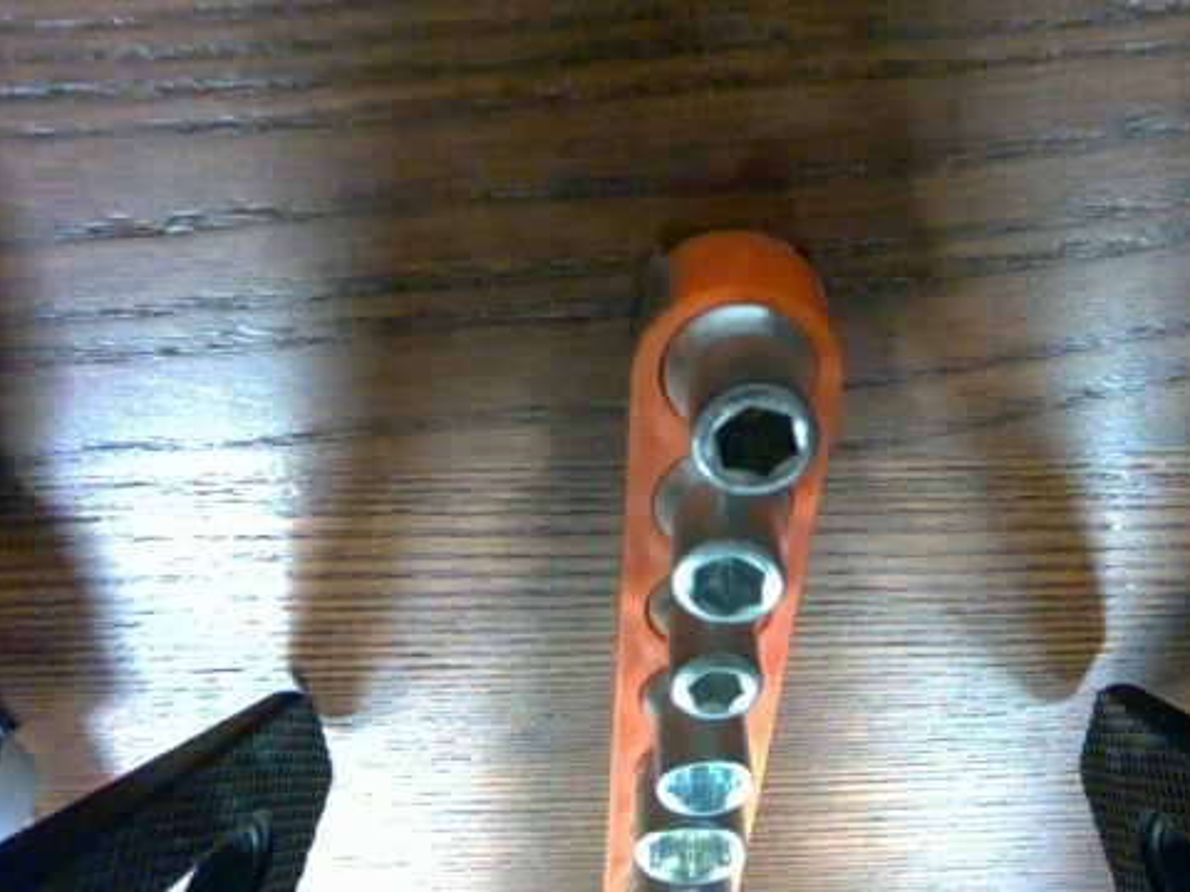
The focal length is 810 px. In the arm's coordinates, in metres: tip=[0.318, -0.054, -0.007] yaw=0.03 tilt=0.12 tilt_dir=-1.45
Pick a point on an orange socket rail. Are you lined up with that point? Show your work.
Orange socket rail: at (727, 268)
Spot straight below the gripper: (702, 732)
Offset right in the image ≈ 0.001 m
Offset up in the image ≈ 0.059 m
Image right, in the arm's axes = (cos(yaw), sin(yaw)) = (cos(0.03), sin(0.03)) = (1.000, 0.030)
Image up, in the arm's axes = (-sin(yaw), cos(yaw)) = (-0.030, 1.000)
Move = offset right × image right + offset up × image up = 0.001 × (1.000, 0.030) + 0.059 × (-0.030, 1.000) = (-0.001, 0.059) m
New position = tip + move = (0.318, -0.054) + (-0.001, 0.059) = (0.317, 0.005) m
Length of the move = √((-0.001)² + 0.059²) = 0.059 m
Lined up (within 0.02 m)? 0.059 ≥ 0.02, so no
